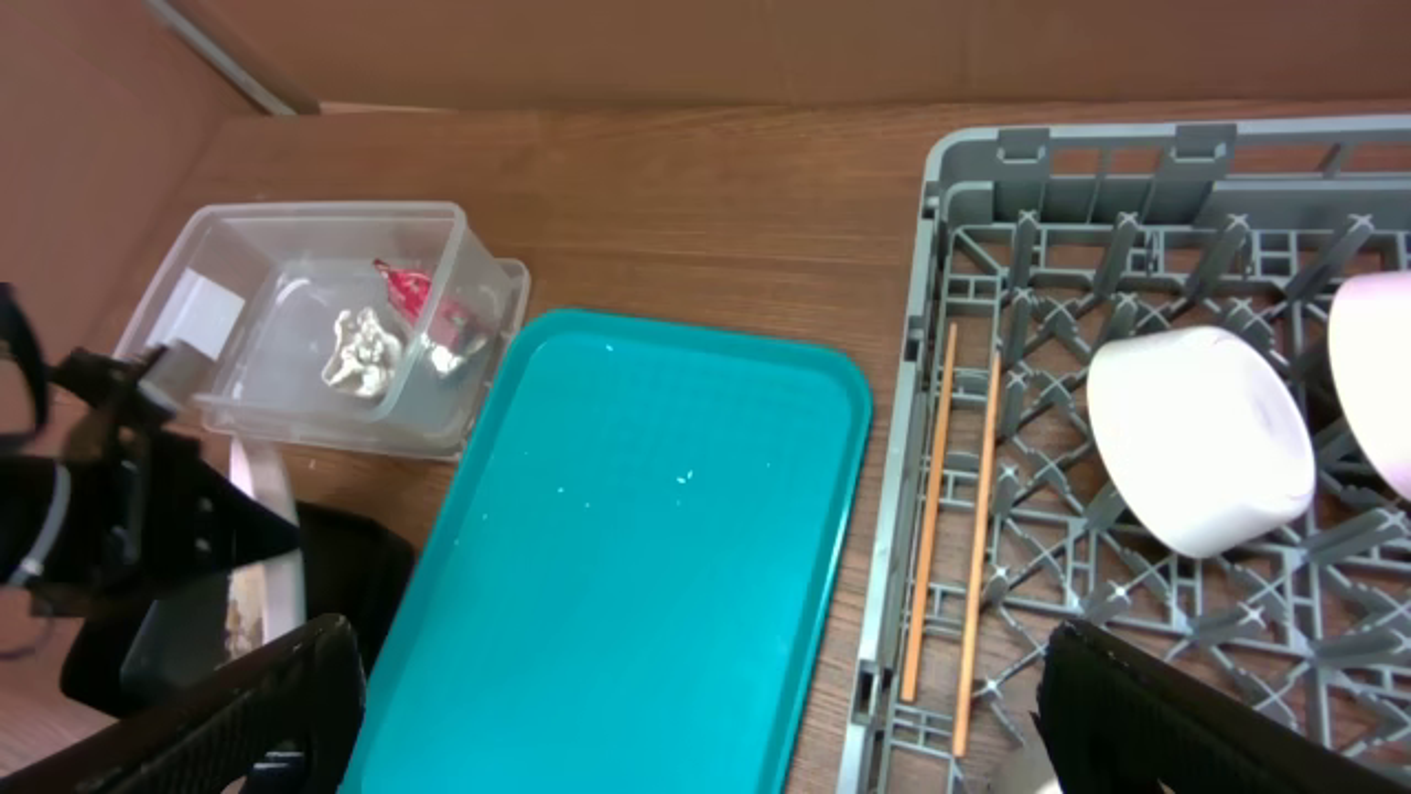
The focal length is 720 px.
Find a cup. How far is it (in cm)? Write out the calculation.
Pixel: (1193, 411)
Edge pixels: (1151, 337), (1251, 538)
Size in pixels = √((1251 − 1151)² + (538 − 337)²) = 225 px
Real size ≈ 10.3 cm
Depth = focal length × real size ÷ size in pixels = 720 × 10.3 ÷ 225 = 33.0 cm
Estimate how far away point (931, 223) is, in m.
0.429
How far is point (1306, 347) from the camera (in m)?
0.416
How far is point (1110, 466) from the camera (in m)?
0.340
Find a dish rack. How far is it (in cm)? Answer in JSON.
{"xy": [1061, 197], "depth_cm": 47.0}
